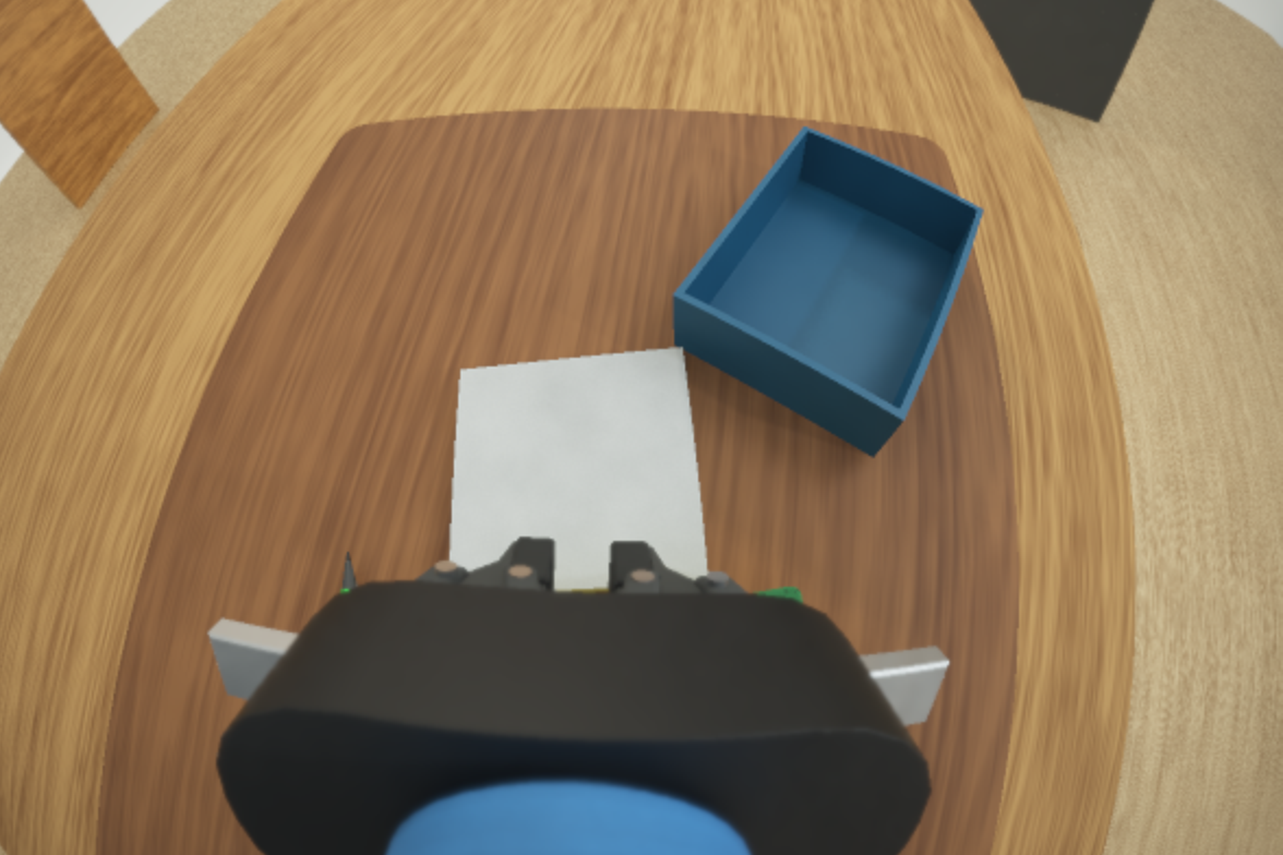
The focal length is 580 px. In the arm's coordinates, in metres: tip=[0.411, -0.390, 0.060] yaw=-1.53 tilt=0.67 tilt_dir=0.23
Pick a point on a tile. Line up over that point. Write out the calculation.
Tile: pixel (579, 463)
Where the gripper would land if it went straight down: (613, 601)
Offset right in the image ≈ -0.013 m
Offset up in the image ≈ 0.051 m
Image right, in the arm's axes = (cos(yaw), sin(yaw)) = (cos(-1.53), sin(-1.53)) = (0.041, -0.999)
Image up, in the arm's axes = (-sin(yaw), cos(yaw)) = (0.999, 0.041)
Move = offset right × image right + offset up × image up = -0.013 × (0.041, -0.999) + 0.051 × (0.999, 0.041) = (0.050, 0.015) m
New position = tip + move = (0.411, -0.390) + (0.050, 0.015) = (0.461, -0.375) m
Length of the move = √(0.050² + 0.015²) = 0.052 m
Lined up to begin with (within 0.02 m)? 0.052 ≥ 0.02, so no
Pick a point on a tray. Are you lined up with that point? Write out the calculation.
Tray: pixel (830, 286)
Where the gripper would land if it went straight down: (613, 601)
Offset right in the image ≈ 0.097 m
Offset up in the image ≈ 0.132 m
Image right, in the arm's axes = (cos(yaw), sin(yaw)) = (cos(-1.53), sin(-1.53)) = (0.041, -0.999)
Image up, in the arm's axes = (-sin(yaw), cos(yaw)) = (0.999, 0.041)
Move = offset right × image right + offset up × image up = 0.097 × (0.041, -0.999) + 0.132 × (0.999, 0.041) = (0.136, -0.091) m
New position = tip + move = (0.411, -0.390) + (0.136, -0.091) = (0.547, -0.481) m
Length of the move = √(0.136² + (-0.091)²) = 0.164 m
Lined up (within 0.02 m)? 0.164 ≥ 0.02, so no
